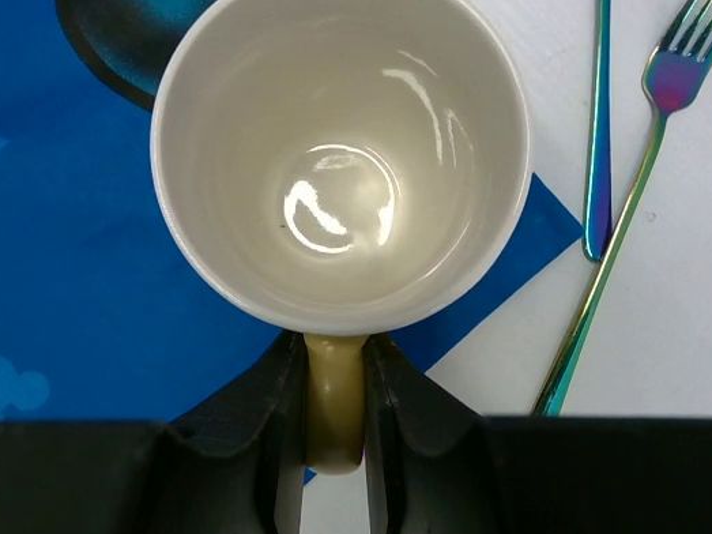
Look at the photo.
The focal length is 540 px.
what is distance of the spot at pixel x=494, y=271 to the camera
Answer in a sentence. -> The estimated depth of the spot at pixel x=494, y=271 from the camera is 0.211 m.
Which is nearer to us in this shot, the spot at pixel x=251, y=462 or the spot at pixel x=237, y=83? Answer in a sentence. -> When the spot at pixel x=251, y=462 and the spot at pixel x=237, y=83 are compared by distance to the camera, the closer is the spot at pixel x=251, y=462.
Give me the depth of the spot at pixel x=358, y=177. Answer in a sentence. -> The distance from the camera to the spot at pixel x=358, y=177 is 0.149 m.
